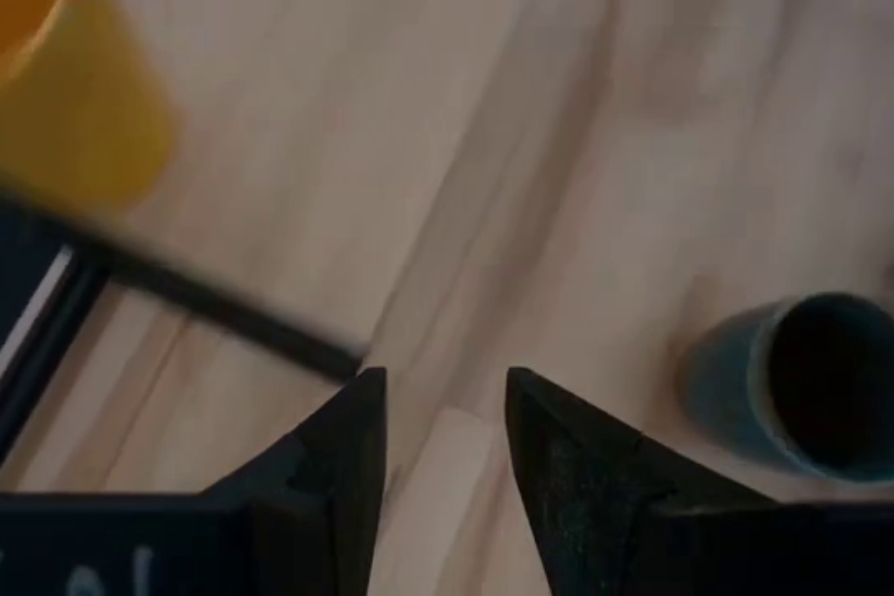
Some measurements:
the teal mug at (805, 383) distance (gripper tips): 0.343 m
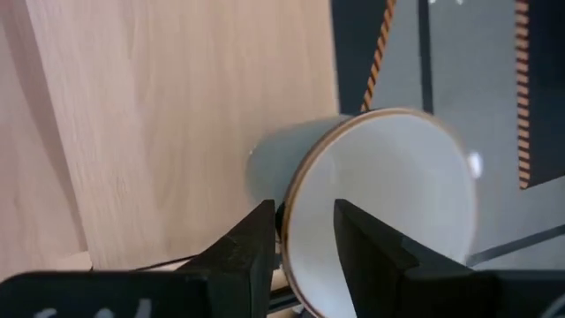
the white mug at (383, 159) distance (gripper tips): 0.044 m
